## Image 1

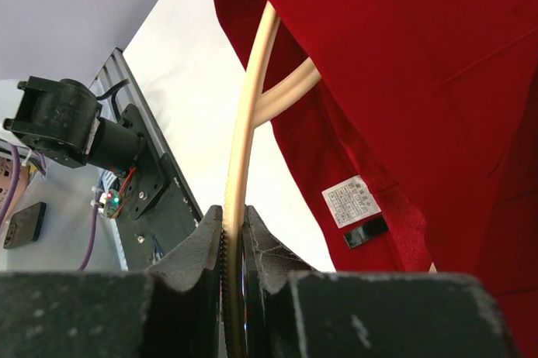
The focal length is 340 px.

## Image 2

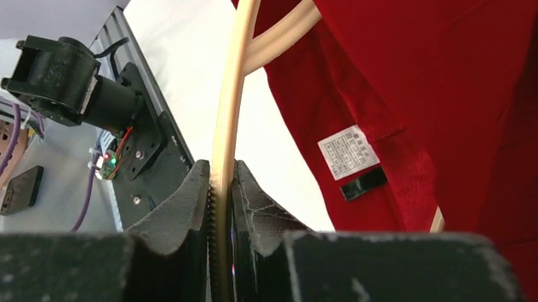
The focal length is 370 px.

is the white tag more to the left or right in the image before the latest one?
Right
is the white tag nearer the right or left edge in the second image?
Right
